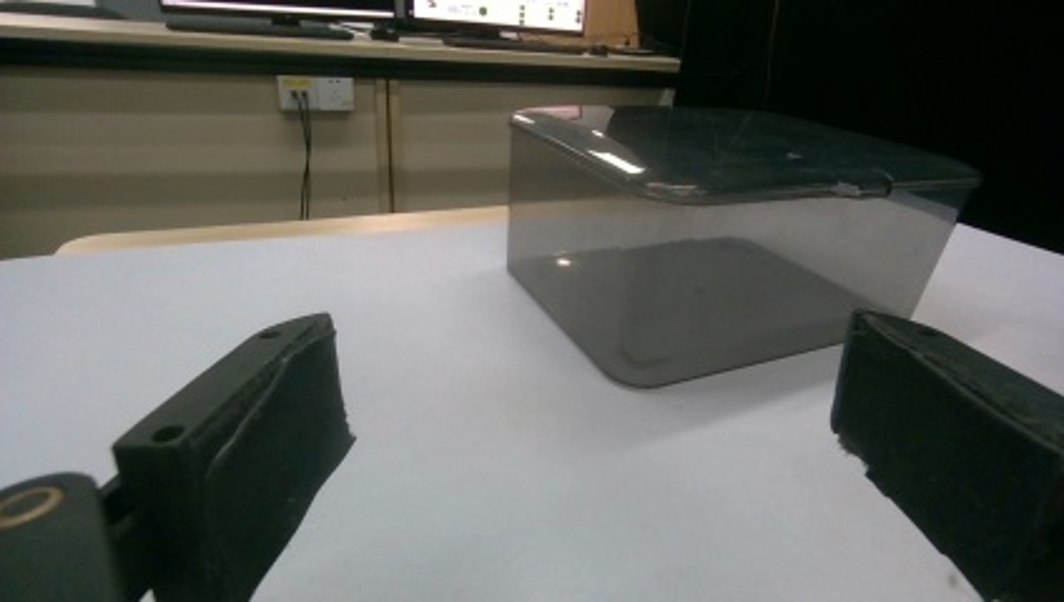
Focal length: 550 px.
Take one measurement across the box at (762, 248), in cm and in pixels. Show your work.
Physical size ≈ 25.7 cm
Endpoints: (507, 243), (941, 253)
Apparent size = sqrt((941 - 507)^2 + (253 - 243)^2) = 434 px
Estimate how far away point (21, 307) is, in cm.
28.9
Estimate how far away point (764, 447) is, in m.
0.235
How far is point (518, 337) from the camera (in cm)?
29.9
